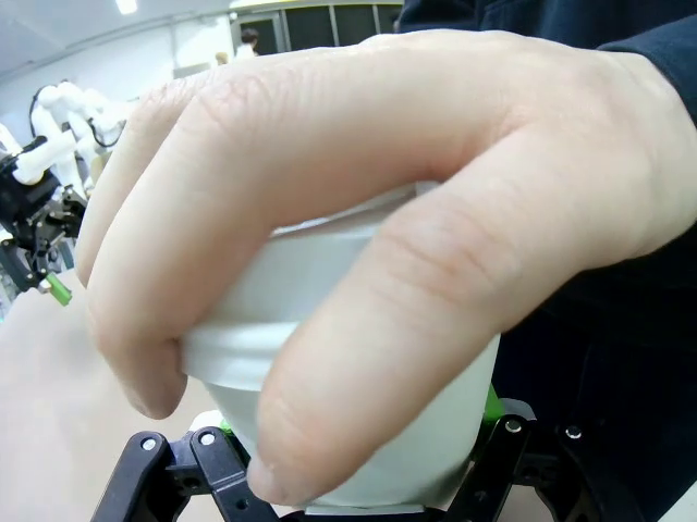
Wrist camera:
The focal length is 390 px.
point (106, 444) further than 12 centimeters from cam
Yep
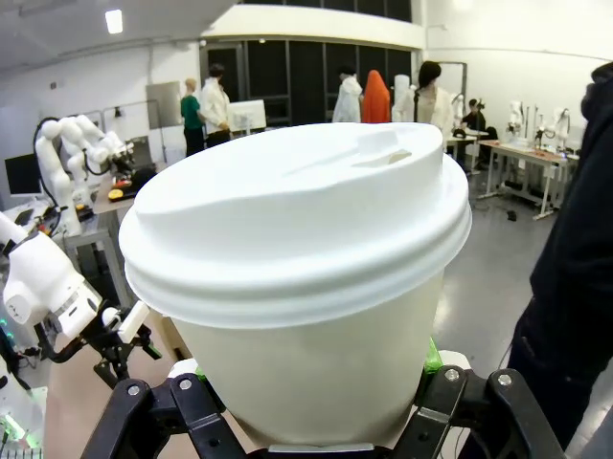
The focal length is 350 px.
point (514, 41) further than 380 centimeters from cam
Yep
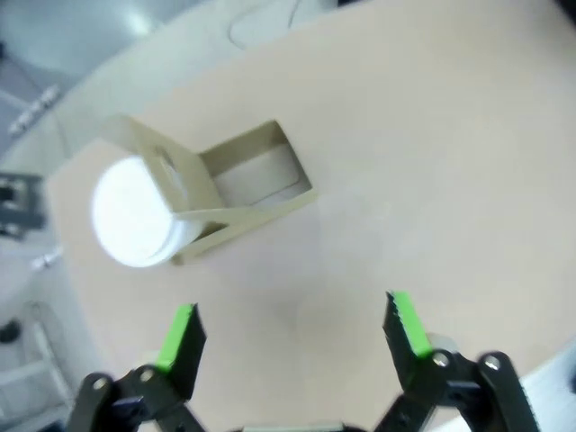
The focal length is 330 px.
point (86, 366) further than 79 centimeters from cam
Yep
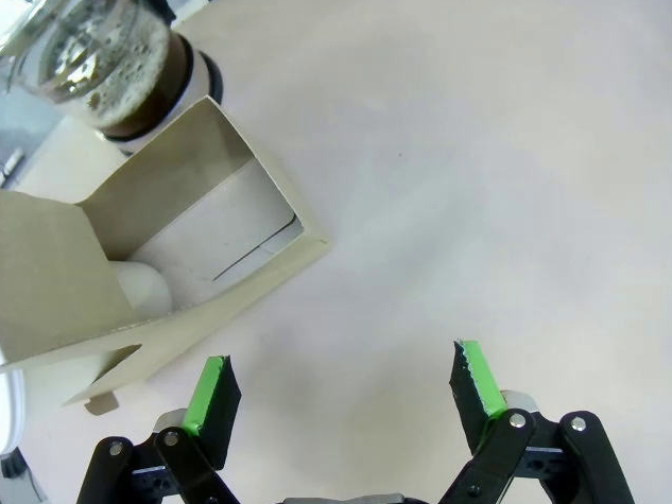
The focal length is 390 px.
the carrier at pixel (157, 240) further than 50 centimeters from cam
Nope
